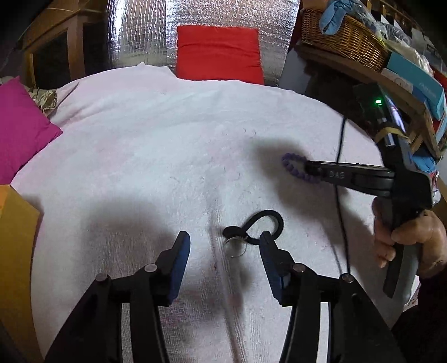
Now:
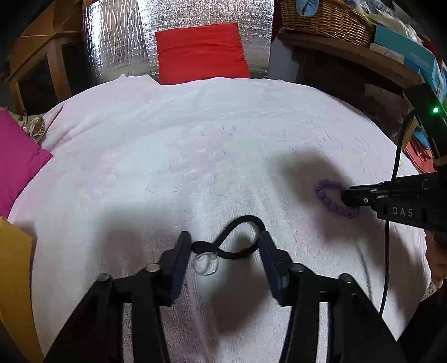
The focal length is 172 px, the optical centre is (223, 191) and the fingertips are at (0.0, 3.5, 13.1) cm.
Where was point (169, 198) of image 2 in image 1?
[193, 188]
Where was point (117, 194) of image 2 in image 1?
[133, 180]
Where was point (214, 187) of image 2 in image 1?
[239, 182]
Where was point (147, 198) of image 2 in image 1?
[172, 185]
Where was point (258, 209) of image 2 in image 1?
[278, 206]
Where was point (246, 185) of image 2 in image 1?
[268, 184]
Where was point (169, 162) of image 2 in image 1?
[193, 155]
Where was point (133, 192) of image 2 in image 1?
[151, 180]
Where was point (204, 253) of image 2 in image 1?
[233, 238]
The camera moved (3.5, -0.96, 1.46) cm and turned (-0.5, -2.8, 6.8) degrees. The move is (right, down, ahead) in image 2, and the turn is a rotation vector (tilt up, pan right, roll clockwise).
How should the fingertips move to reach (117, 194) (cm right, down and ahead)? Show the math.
Match in image 1: (133, 180)
Lens distortion: too large to triangulate
Depth by eye ≈ 17.9 cm
Right of the camera ≈ -12.7 cm
Down from the camera ≈ 0.3 cm
From the fingertips = (right, down, depth) - fingertips = (-12.7, 0.3, 17.9) - (0.0, 3.5, 13.1) = (-12.7, -3.2, 4.8) cm
Would the fingertips close on that exact spot? no
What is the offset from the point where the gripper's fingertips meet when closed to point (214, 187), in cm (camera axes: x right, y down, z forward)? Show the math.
Match in image 1: (239, 182)
Lens distortion: small
Without the rotation = (239, 182) rotated by (0.5, 2.8, -6.8) degrees = (246, 178)
Shift in x = 246 - 214 = 32 px
Pixels from centre = 246 - 223 = 23 px
Depth = (focal length · move right - pixels from centre · move ahead) / shift = (172 · 3.5 - 23 · 1.46) / 32 = (602 - 33.58) / 32 = 568.42 / 32 = 17.8 cm
Right of the camera = (x - centre x) · depth / focal length = (214 - 223) · 17.8 / 172 = -0.9 cm
Down from the camera = (y - centre y) · depth / focal length = (187 - 191) · 17.8 / 172 = -0.4 cm
From the fingertips = (right, down, depth) - fingertips = (-0.9, -0.4, 17.8) - (0.0, 3.5, 13.1) = (-0.9, -3.9, 4.7) cm
Would the fingertips close on that exact spot? no
